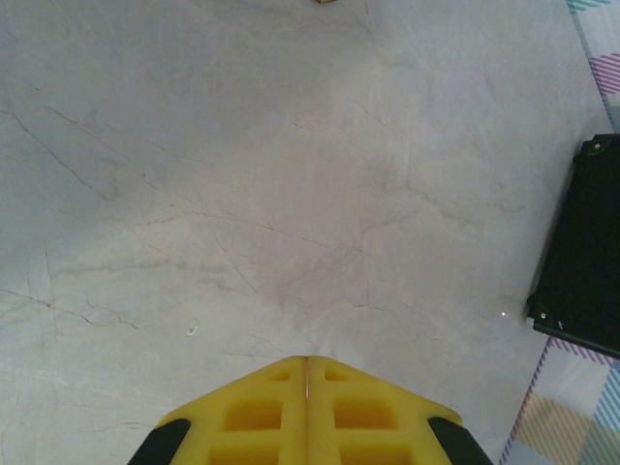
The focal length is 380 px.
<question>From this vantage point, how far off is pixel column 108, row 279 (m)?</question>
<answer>I'd estimate 0.229 metres.</answer>
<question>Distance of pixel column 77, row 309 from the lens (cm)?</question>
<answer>Its depth is about 22.2 centimetres.</answer>
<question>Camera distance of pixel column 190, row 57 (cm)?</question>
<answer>About 23.4 centimetres.</answer>
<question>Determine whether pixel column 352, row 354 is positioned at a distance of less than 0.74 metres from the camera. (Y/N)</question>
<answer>Y</answer>
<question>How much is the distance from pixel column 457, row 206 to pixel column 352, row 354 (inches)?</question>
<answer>Straight line: 7.8 inches.</answer>
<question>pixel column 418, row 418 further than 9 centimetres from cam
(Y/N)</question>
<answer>N</answer>
